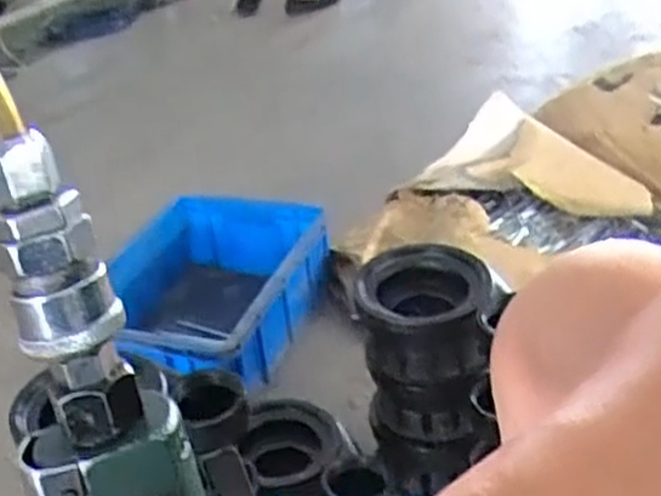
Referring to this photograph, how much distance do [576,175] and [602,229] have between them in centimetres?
10.2

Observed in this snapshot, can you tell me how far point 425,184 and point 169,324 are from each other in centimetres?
47.7

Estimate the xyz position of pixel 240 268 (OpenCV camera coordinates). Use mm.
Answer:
(-150, 35, 1393)

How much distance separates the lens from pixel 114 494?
19.2cm

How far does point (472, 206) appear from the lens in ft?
4.44

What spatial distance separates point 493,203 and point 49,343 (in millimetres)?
1248

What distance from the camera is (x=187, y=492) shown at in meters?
0.20

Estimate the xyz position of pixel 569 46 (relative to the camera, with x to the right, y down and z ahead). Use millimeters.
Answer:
(616, -521, 2225)

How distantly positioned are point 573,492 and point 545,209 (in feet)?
3.65

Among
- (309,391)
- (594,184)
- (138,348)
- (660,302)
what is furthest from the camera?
(594,184)

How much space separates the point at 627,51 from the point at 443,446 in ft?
5.65

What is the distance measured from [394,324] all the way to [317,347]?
0.42 metres

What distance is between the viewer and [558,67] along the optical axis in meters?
2.19

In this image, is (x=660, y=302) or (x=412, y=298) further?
(x=412, y=298)

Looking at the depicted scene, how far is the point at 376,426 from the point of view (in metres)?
1.00

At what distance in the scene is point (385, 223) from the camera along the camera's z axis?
1357 mm

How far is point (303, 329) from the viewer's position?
1.27 m

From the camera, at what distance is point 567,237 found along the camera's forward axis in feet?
4.36

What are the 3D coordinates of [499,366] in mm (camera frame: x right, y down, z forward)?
(99, 70, 499)

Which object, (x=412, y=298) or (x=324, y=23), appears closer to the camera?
(x=412, y=298)

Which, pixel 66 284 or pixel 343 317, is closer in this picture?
pixel 66 284

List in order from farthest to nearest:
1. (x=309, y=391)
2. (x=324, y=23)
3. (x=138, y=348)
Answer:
(x=324, y=23), (x=309, y=391), (x=138, y=348)

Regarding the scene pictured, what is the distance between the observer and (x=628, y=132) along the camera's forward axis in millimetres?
1336
